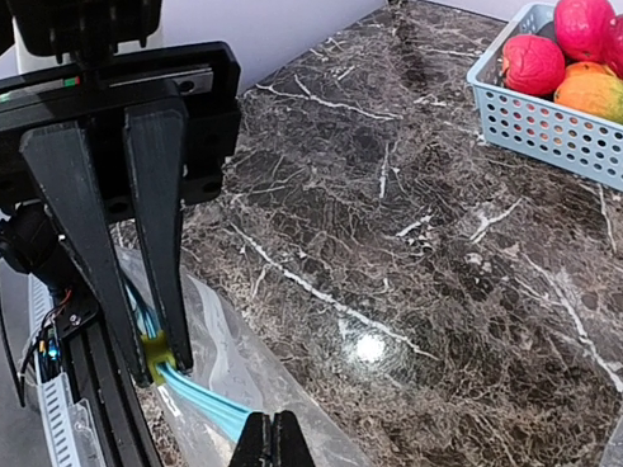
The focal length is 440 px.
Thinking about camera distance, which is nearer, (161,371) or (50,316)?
(161,371)

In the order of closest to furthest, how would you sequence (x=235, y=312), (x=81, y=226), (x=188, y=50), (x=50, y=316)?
(x=81, y=226), (x=188, y=50), (x=235, y=312), (x=50, y=316)

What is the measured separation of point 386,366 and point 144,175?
27.5cm

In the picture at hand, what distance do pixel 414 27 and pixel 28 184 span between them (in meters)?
0.682

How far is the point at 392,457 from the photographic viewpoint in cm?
28.8

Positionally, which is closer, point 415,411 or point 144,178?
point 144,178

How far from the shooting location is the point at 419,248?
1.304ft

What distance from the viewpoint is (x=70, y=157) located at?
0.107m

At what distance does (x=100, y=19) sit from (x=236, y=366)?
13.44 inches

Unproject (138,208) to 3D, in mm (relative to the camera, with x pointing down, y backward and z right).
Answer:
(-7, -115, -48)

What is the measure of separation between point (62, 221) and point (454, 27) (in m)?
0.682

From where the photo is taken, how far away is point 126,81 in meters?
0.126

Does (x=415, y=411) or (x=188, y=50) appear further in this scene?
(x=415, y=411)

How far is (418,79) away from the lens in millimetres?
562

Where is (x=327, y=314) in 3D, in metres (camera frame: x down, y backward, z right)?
(0.072, -0.384, 0.015)

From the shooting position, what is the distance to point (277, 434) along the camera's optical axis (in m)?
0.083

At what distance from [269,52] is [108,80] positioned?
0.649 meters

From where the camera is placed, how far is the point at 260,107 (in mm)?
641

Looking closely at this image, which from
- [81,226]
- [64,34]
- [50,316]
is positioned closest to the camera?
[64,34]

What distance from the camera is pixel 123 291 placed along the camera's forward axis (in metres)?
0.109

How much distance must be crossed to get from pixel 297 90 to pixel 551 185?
401 mm

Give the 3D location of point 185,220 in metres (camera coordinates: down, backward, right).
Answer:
(-0.016, -0.529, -0.157)

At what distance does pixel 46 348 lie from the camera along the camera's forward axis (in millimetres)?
459
